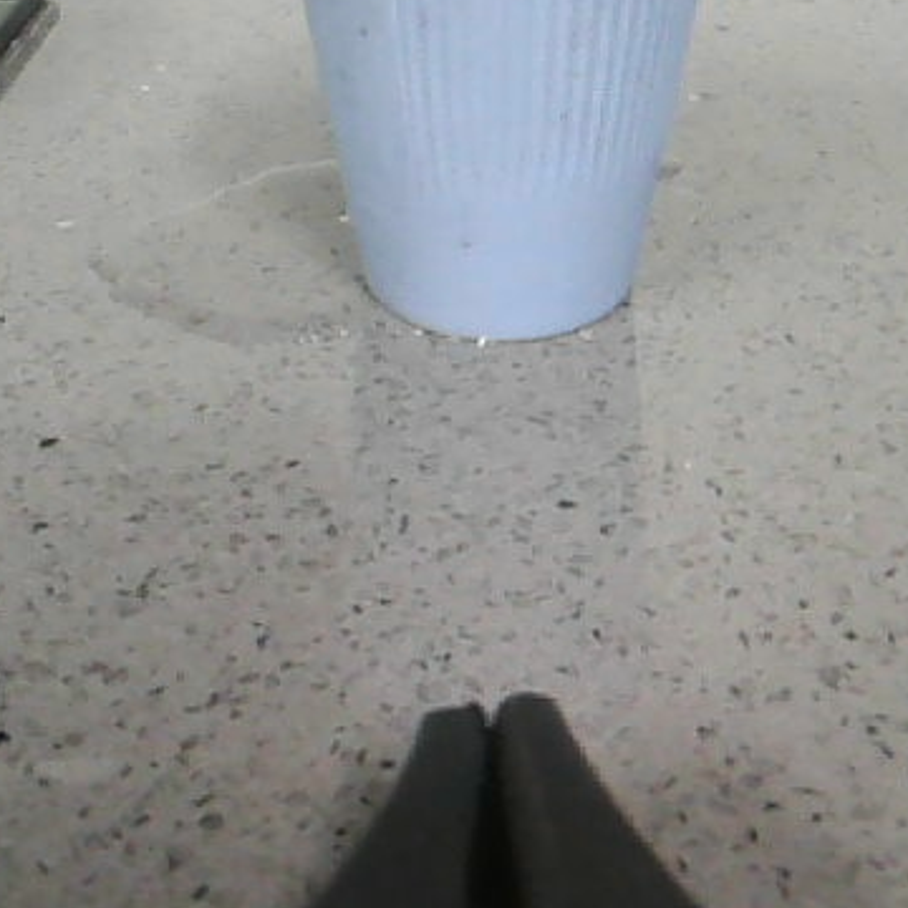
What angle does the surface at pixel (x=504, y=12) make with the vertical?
about 9°

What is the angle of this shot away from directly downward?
about 53°

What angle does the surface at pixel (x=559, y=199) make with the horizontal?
about 82°

